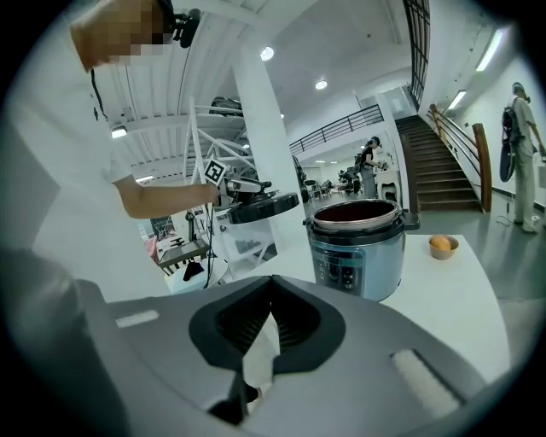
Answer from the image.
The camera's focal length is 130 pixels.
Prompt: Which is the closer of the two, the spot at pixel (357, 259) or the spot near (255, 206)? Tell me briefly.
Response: I'd say the spot at pixel (357, 259).

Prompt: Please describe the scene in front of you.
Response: An electric cooker with an open top stands on a white table, with a small bowl holding something orange beside it. Someone in a white top is close by on the left, holding a device with a black-and-white square marker on it. Behind them is a bright, high-ceilinged space with a white column, a staircase and other people.

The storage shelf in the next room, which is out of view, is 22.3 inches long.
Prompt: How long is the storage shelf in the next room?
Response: 22.3 inches

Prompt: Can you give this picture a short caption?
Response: Electric cooker on a white table in a busy workspace

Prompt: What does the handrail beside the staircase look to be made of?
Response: The handrail looks like it's made of brown wood.

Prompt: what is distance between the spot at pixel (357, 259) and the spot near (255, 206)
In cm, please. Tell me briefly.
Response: Approximately 25.4 centimeters.

